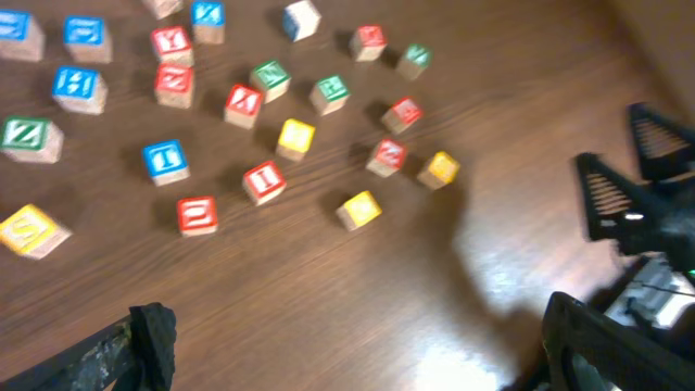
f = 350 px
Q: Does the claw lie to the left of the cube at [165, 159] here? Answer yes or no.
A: no
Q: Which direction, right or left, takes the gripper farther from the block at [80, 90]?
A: right
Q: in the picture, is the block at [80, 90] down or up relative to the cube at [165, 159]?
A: up
